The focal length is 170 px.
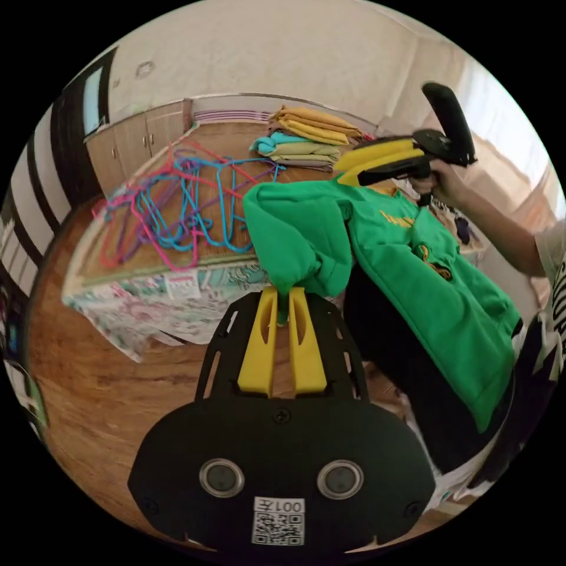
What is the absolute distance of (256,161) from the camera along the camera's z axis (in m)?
0.455

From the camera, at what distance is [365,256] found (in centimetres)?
27.0

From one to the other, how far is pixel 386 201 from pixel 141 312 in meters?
0.723

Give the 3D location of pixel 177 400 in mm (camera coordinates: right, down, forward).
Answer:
(-478, 496, 532)

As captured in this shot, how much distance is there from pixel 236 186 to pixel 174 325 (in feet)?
1.158

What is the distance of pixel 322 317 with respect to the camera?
0.307 feet

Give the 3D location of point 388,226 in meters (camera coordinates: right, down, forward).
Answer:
(0.233, -0.138, 0.321)

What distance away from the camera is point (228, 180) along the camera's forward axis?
0.369 metres

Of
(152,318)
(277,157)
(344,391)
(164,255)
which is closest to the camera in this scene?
(344,391)

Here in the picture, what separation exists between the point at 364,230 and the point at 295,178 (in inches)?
11.47

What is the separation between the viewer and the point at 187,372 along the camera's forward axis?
0.603 meters

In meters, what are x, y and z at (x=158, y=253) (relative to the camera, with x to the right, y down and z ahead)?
(-0.209, -0.056, 0.223)

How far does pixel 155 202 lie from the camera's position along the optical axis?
0.280 metres

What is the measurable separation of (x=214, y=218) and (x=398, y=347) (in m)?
0.401

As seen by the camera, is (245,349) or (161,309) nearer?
(245,349)

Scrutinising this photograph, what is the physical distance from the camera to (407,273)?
22.3 cm

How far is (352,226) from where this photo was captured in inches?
11.14

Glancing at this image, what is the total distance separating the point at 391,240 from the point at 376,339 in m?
0.207

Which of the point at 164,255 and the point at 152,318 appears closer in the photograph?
the point at 164,255

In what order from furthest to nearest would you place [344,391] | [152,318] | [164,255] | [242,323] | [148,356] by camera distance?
[148,356]
[152,318]
[164,255]
[242,323]
[344,391]

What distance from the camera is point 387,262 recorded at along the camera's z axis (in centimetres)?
24.9

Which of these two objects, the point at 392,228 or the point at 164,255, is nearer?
the point at 164,255

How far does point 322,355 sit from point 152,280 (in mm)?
265
